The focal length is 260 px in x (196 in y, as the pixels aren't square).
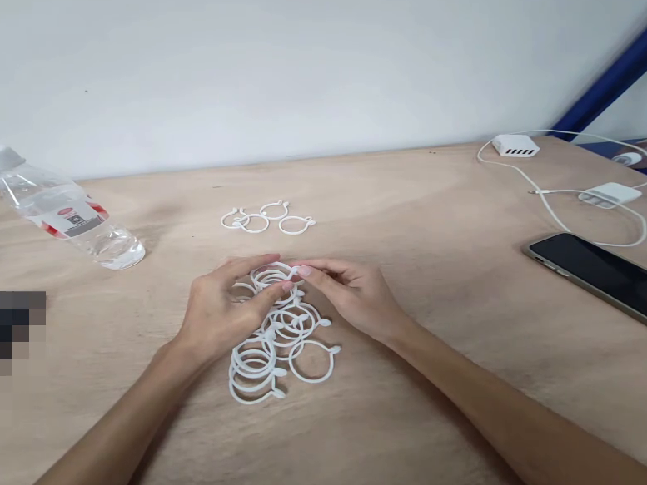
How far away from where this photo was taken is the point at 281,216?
1.348ft

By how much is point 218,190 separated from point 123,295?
26.7 cm

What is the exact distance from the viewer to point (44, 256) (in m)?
0.329

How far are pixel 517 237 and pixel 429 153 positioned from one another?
28.8cm

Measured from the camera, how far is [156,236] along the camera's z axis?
1.223ft

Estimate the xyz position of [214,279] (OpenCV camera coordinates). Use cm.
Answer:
(-9.4, 4.3, 21.6)

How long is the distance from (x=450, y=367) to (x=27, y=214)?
16.23 inches

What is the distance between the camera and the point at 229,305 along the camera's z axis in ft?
0.724

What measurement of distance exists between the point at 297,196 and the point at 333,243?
0.451 ft

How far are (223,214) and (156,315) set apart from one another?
212mm

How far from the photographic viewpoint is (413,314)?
1.060 feet

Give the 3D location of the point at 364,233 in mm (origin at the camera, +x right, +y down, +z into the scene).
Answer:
(57, -19, 396)

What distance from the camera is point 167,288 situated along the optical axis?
313 millimetres

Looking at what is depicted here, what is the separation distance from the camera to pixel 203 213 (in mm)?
403

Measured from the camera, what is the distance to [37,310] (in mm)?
288

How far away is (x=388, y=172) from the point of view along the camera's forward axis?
1.677 ft

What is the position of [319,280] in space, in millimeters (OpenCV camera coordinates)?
(-6, 48, 264)

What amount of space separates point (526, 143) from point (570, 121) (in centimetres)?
15.1
